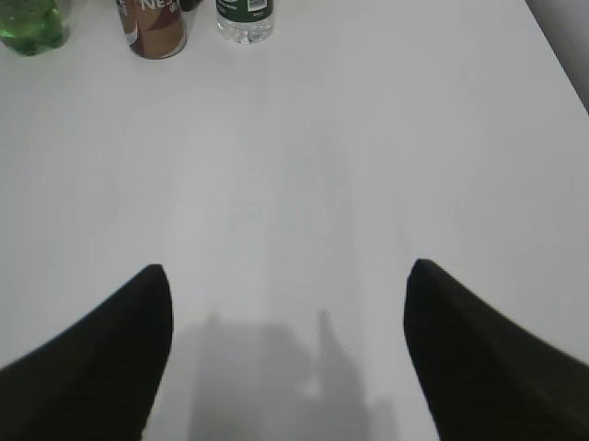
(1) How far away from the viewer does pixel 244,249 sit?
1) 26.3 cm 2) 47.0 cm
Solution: 1) 26.3 cm
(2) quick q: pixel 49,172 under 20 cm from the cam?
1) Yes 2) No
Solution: 2) No
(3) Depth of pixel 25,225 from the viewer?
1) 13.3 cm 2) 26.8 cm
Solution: 2) 26.8 cm
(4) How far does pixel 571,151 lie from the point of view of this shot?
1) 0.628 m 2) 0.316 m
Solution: 2) 0.316 m
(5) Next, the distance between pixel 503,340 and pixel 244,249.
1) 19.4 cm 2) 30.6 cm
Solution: 1) 19.4 cm
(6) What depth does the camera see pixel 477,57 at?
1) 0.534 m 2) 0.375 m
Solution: 2) 0.375 m
